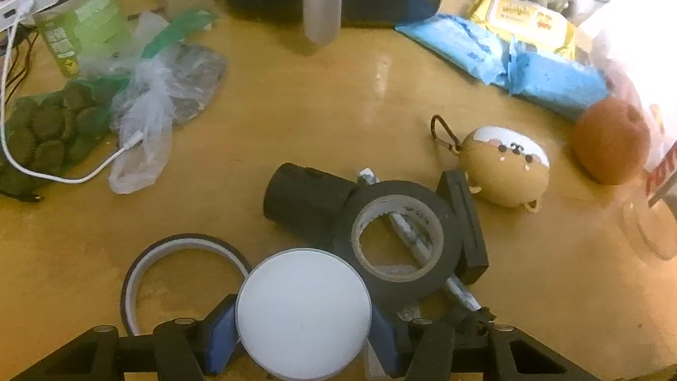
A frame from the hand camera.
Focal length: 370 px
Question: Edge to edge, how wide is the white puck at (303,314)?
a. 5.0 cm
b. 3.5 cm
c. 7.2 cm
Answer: a

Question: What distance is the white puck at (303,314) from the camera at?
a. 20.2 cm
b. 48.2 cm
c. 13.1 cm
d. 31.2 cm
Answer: c

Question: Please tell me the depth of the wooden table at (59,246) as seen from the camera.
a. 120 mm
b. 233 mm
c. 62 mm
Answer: b

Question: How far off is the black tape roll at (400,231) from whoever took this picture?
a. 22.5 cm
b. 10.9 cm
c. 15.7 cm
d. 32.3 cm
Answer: a

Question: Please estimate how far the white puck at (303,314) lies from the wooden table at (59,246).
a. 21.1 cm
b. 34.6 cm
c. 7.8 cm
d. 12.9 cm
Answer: a

